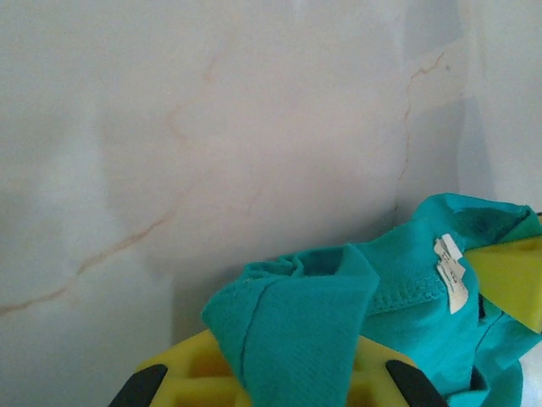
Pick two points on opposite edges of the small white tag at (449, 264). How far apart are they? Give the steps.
Physical size ≈ 2.9 cm
Edge pixels: (443, 234), (459, 309)
Size in the image = sqrt((459 - 443)^2 + (309 - 234)^2) = 77 px
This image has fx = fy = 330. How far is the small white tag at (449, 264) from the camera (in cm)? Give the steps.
Distance from the camera = focal length * physical size / size in the image = 330 * 2.9 / 77 = 12.4 cm
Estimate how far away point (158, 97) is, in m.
0.096
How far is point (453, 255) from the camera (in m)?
0.129
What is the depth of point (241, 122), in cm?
11.4
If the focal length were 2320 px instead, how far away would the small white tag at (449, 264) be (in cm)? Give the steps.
Distance from the camera = focal length * physical size / size in the image = 2320 * 2.9 / 77 = 87.4 cm
